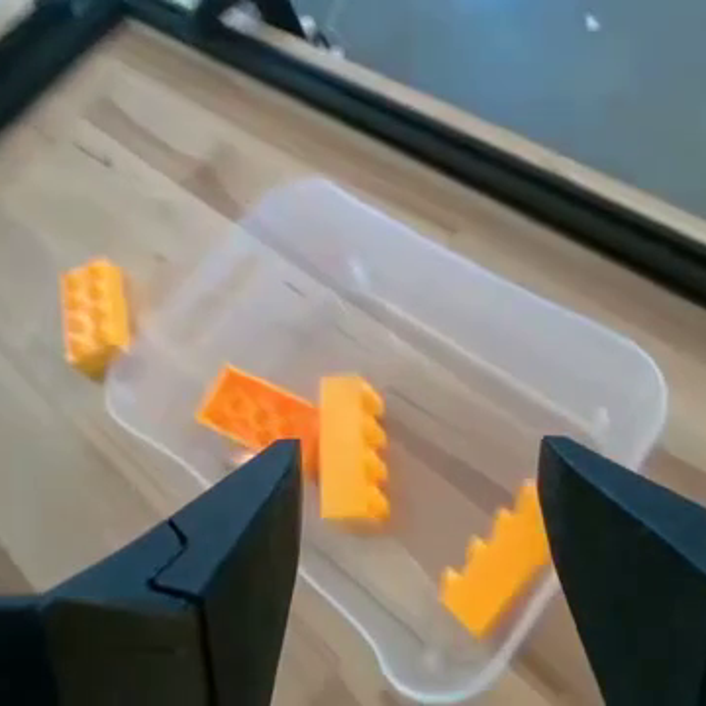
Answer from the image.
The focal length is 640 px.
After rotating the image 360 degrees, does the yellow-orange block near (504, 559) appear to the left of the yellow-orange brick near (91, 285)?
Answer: No.
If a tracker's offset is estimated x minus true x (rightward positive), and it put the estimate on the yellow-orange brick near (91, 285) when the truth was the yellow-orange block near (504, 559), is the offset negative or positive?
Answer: Negative.
